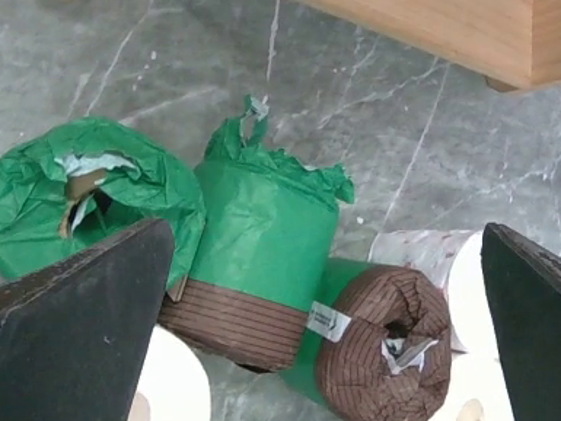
The sideways direction that takes the gripper toward the brown-wrapped roll @ column 392, row 305 is right.
The green plastic-wrapped roll @ column 75, row 185 is placed, relative to the brown-wrapped roll @ column 392, row 305, to the left in this shot.
Considering only the image's vertical axis, the way the green plastic-wrapped roll @ column 75, row 185 lies from the brown-wrapped roll @ column 392, row 305 is up.
